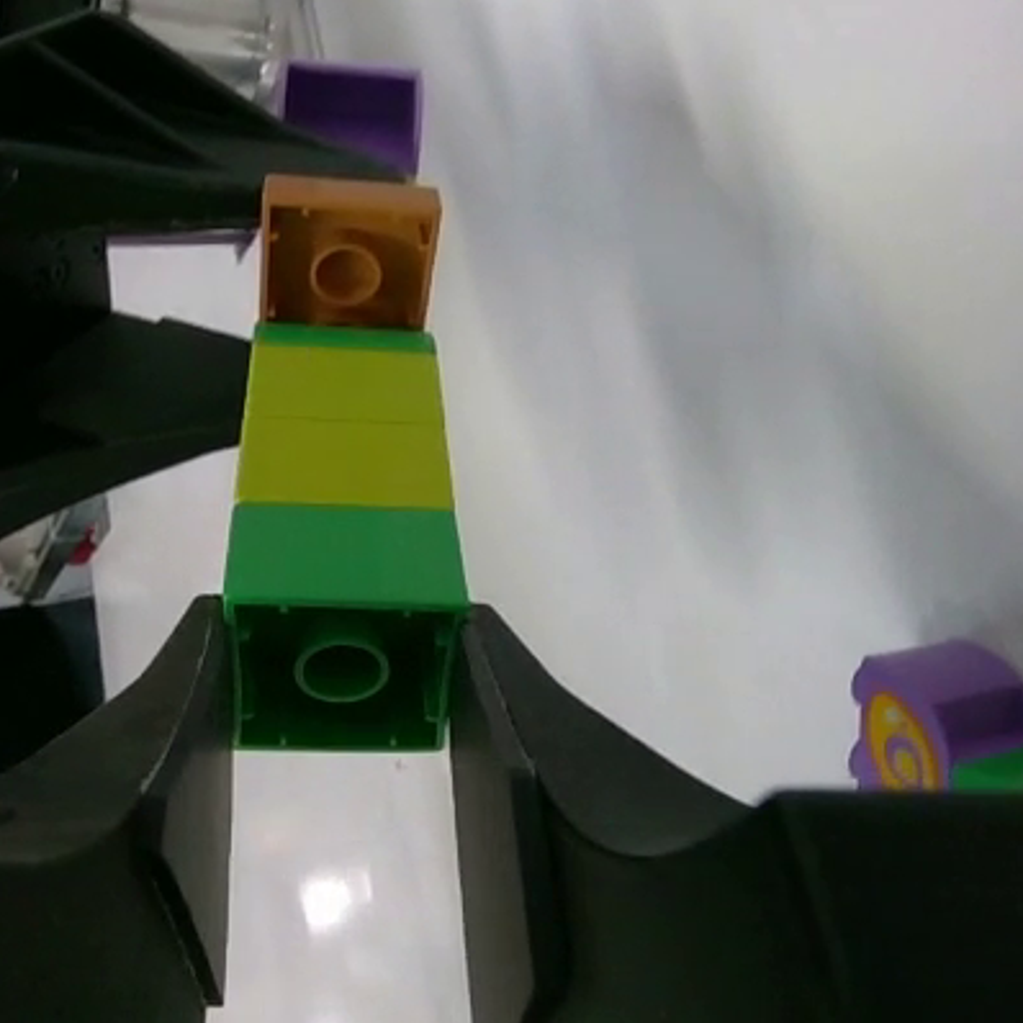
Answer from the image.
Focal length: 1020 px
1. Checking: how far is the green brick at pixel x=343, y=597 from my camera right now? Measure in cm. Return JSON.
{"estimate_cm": 13.5}
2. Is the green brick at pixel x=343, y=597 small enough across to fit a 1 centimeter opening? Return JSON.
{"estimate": false}
